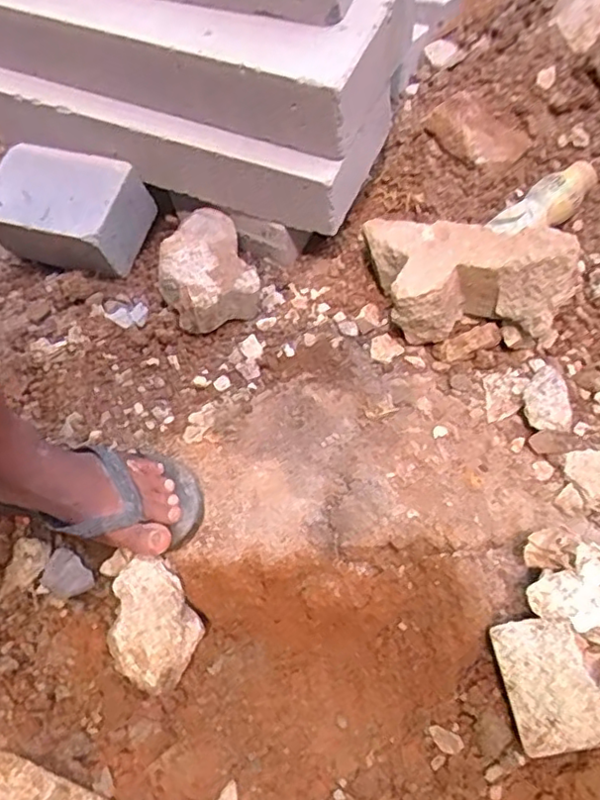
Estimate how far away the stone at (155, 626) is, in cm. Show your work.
Edges: (158, 559), (157, 695)
Physical size ≈ 13.5 cm
Size in pixels = √((158 - 157)² + (695 - 559)²) = 136 px
Focal length ≈ 630 px
Depth = focal length × physical size / size in pixels = 630 × 13.5 / 136 = 62.5 cm
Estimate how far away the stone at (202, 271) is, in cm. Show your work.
Edges: (195, 210), (246, 320)
Physical size ≈ 16.3 cm
Size in pixels = √((246 - 195)² + (320 - 210)²) = 121 px
Depth = focal length × physical size / size in pixels = 630 × 16.3 / 121 = 84.9 cm
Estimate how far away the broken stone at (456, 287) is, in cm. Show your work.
Edges: (373, 267), (579, 271)
Physical size ≈ 25.0 cm
Size in pixels = √((579 - 373)² + (271 - 267)²) = 206 px
Depth = focal length × physical size / size in pixels = 630 × 25.0 / 206 = 76.5 cm
